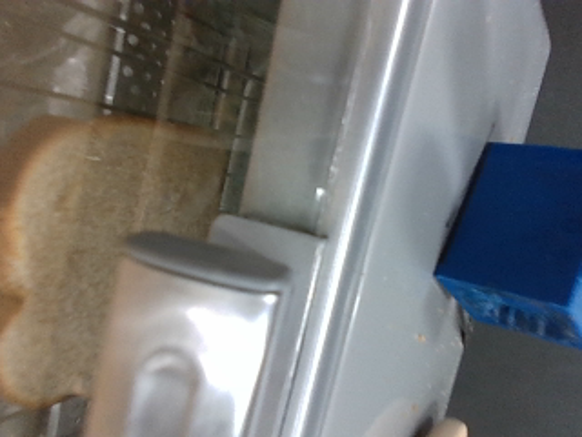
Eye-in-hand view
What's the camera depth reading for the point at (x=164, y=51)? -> approx. 25.2cm
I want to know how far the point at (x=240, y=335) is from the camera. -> approx. 6.8cm
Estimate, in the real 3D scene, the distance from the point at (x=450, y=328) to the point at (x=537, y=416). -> approx. 23.0cm
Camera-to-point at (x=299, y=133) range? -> approx. 11.0cm
